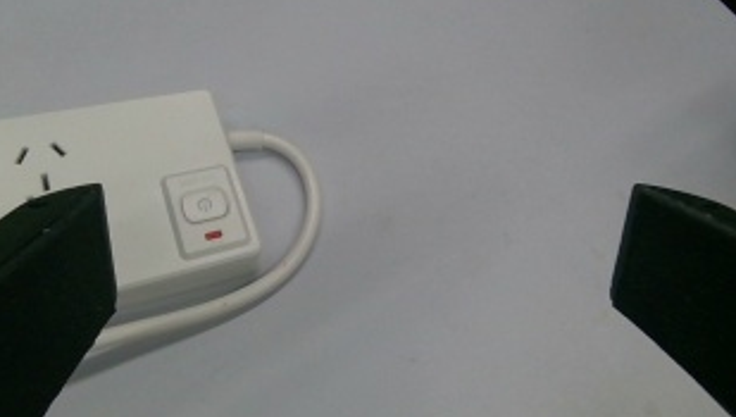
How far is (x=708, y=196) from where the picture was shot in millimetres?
349

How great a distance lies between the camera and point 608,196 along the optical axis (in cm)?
32.1

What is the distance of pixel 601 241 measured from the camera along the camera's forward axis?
0.997ft

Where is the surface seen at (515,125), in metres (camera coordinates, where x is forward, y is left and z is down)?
(0.323, -0.089, -0.051)

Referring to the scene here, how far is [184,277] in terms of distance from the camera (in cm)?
20.2

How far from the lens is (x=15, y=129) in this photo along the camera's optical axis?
0.662 ft

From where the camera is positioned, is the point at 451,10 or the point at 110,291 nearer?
the point at 110,291

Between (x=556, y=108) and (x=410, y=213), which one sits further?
(x=556, y=108)

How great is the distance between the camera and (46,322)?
0.229ft

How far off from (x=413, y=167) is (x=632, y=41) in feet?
0.754

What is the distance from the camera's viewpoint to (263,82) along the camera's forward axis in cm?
27.9

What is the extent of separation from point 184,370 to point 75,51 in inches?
6.72

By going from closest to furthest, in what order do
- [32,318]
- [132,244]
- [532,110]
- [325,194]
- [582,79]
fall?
[32,318] → [132,244] → [325,194] → [532,110] → [582,79]

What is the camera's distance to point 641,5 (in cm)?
42.3

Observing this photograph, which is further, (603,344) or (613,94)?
(613,94)

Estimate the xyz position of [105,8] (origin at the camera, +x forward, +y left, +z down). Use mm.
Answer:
(268, 142, -109)

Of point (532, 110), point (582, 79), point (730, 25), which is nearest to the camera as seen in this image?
point (532, 110)

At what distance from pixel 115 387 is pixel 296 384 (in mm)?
72

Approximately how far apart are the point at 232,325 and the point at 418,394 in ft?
0.288

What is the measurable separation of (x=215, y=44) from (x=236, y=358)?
170mm

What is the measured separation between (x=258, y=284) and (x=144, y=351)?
0.054 metres

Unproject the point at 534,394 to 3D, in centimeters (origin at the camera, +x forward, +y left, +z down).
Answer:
(25.2, -7.8, 8.8)

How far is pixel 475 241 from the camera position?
0.911 ft
